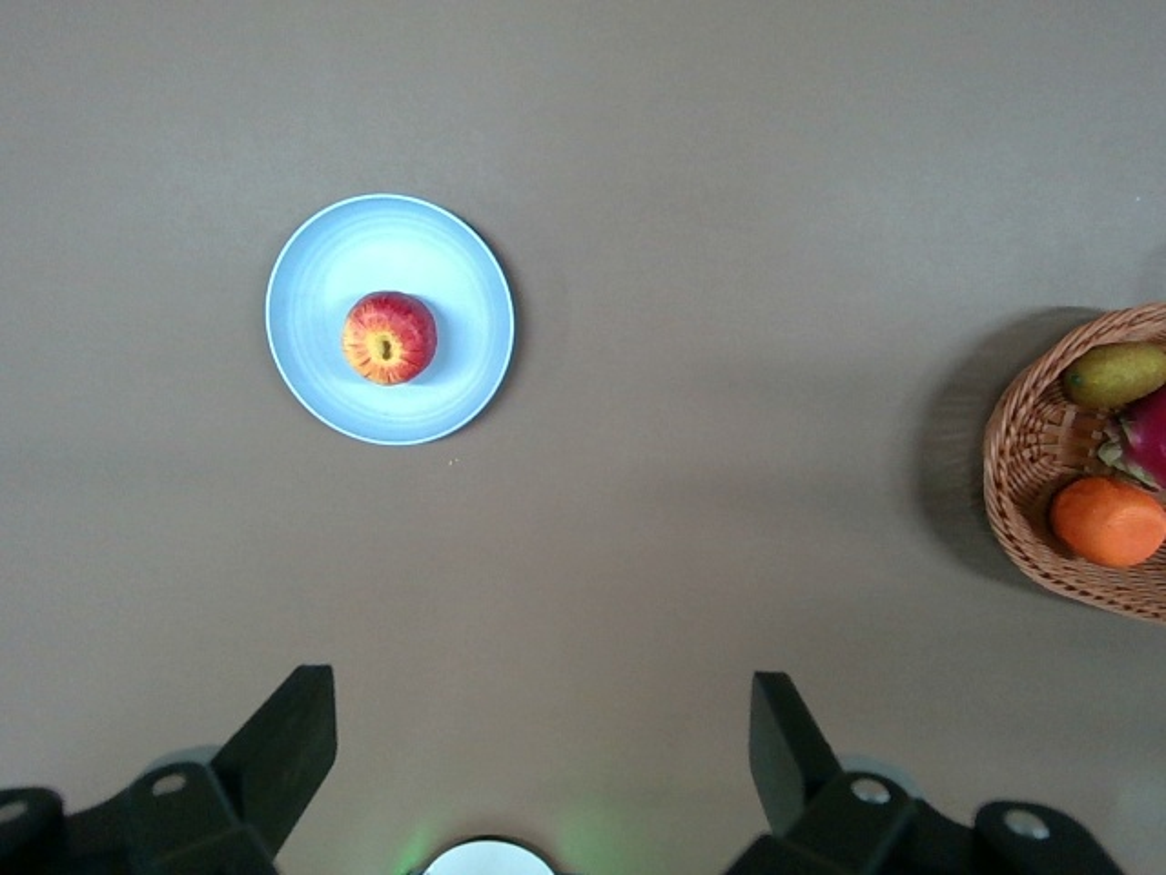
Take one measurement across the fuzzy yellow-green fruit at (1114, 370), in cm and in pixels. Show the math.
Real size ≈ 4.9 cm
Edges: (1114, 343), (1114, 407)
Apparent size = 407 - 343 = 64 px
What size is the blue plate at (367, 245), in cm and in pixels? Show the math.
Real size ≈ 19.8 cm
Edges: (389, 195), (389, 443)
Apparent size = 443 - 195 = 248 px
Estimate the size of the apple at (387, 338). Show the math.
Real size ≈ 6.9 cm
Edges: (341, 338), (436, 338)
Apparent size = 436 - 341 = 95 px
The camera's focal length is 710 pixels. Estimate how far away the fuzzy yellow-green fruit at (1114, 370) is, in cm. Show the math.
Distance from the camera = focal length · real size / apparent size = 710 · 4.9 / 64 = 54.4 cm
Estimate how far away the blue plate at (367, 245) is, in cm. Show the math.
Distance from the camera = focal length · real size / apparent size = 710 · 19.8 / 248 = 56.7 cm
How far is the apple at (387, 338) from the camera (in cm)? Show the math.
Distance from the camera = focal length · real size / apparent size = 710 · 6.9 / 95 = 51.6 cm
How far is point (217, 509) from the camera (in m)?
0.623
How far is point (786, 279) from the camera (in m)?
0.578
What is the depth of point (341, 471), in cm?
61.5
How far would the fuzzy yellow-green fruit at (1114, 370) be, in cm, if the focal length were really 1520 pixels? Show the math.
Distance from the camera = focal length · real size / apparent size = 1520 · 4.9 / 64 = 116.4 cm
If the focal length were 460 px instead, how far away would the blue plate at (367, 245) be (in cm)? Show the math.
Distance from the camera = focal length · real size / apparent size = 460 · 19.8 / 248 = 36.7 cm
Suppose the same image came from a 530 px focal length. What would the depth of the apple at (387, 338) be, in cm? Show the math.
Distance from the camera = focal length · real size / apparent size = 530 · 6.9 / 95 = 38.5 cm
